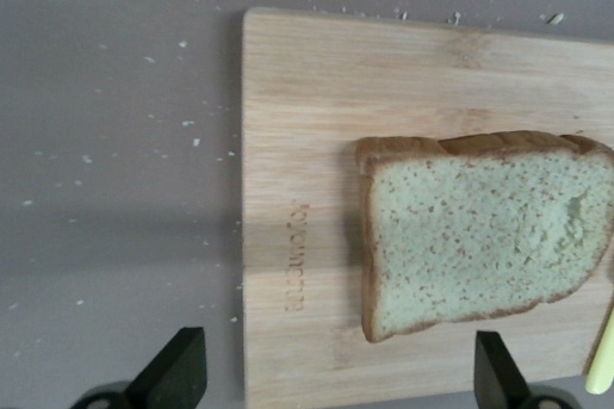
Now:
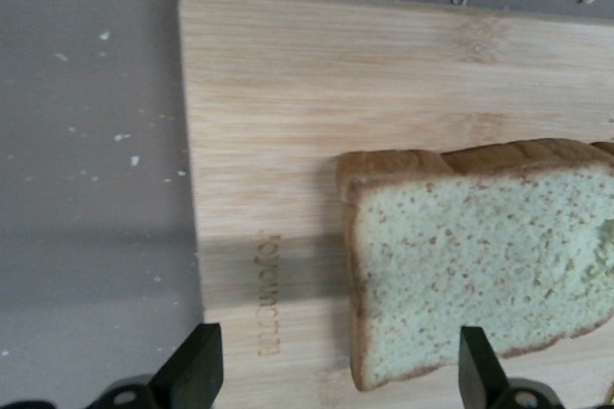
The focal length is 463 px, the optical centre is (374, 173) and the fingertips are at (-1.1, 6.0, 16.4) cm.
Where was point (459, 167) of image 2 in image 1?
[452, 149]
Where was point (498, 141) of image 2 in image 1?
[484, 131]
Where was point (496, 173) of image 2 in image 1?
[481, 154]
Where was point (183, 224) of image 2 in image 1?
[229, 198]
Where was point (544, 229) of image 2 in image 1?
[521, 203]
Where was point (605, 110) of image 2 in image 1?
[569, 108]
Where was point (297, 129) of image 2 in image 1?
[326, 117]
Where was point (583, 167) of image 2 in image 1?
[551, 152]
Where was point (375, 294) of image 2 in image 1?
[384, 254]
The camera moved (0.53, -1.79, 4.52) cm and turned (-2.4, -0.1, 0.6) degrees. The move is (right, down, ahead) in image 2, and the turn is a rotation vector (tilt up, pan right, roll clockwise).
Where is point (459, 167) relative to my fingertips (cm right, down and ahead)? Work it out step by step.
In image 1: (452, 149)
Lens distortion: small
Corrected for the turn = (452, 149) rotated by (2.4, 0.1, -0.6) degrees = (453, 129)
Disparity in y = 129 - 167 = -38 px
Pixels from centre = 129 - 173 = -44 px
Depth = (focal length * move down - pixels from centre * move ahead) / disparity = (463 * (-1.79) - (-44) * 4.52) / (-38) = (-828.77 - (-198.88)) / (-38) = -629.89 / (-38) = 16.6 cm
Right of the camera = (x - centre x) * depth / focal length = (459 - 374) * 16.6 / 463 = 3.0 cm
Down from the camera = (y - centre y) * depth / focal length = (167 - 173) * 16.6 / 463 = -0.2 cm
Offset = (right, down, depth) - fingertips = (3.0, -0.2, 16.6) - (-1.1, 6.0, 16.4) = (4.1, -6.2, 0.2) cm
Would closing now pinch that exact spot? no
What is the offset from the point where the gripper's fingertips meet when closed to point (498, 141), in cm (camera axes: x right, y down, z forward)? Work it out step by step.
In image 1: (484, 131)
Lens distortion: small
Corrected for the turn = (484, 131) rotated by (2.4, 0.1, -0.6) degrees = (485, 110)
Disparity in y = 110 - 141 = -31 px
Pixels from centre = 110 - 173 = -63 px
Depth = (focal length * move down - pixels from centre * move ahead) / disparity = (463 * (-1.79) - (-63) * 4.52) / (-31) = (-828.77 - (-284.76)) / (-31) = -544.01 / (-31) = 17.5 cm
Right of the camera = (x - centre x) * depth / focal length = (498 - 374) * 17.5 / 463 = 4.7 cm
Down from the camera = (y - centre y) * depth / focal length = (141 - 173) * 17.5 / 463 = -1.2 cm
Offset = (right, down, depth) - fingertips = (4.7, -1.2, 17.5) - (-1.1, 6.0, 16.4) = (5.8, -7.2, 1.1) cm
Would closing now pinch that exact spot? no
